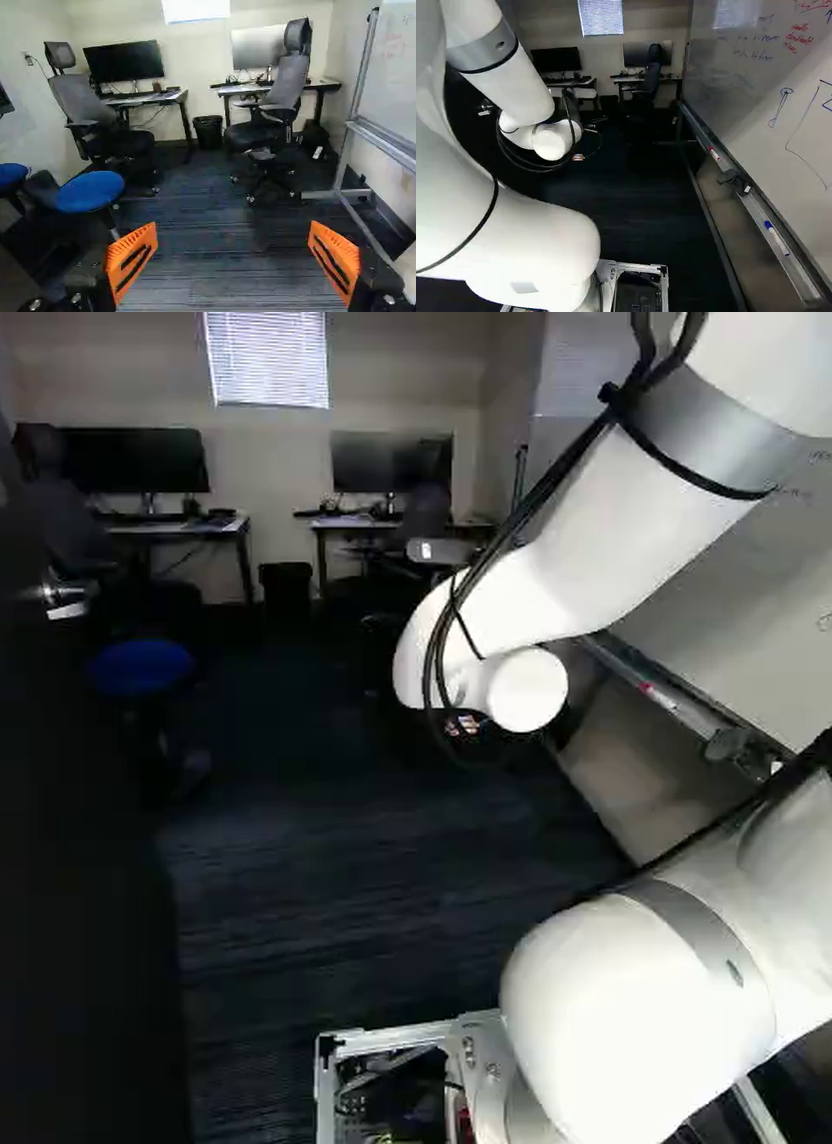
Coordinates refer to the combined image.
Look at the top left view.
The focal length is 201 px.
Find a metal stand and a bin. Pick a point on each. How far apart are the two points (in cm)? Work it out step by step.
Metal stand: at (361, 85), depth ≈ 114.9 cm
Bin: at (208, 130), depth ≈ 252.5 cm
Difference across the image ≈ 103.8 cm
Depth difference = 252.5 − 114.9 = 137.6 cm
Distance = √(difference across the image² + depth difference²) = √(103.8² + 137.6²) = 172.4 cm
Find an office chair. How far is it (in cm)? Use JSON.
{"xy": [88, 98], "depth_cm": 167.4}
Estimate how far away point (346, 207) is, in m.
1.417
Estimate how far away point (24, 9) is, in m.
1.633
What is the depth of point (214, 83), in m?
2.460
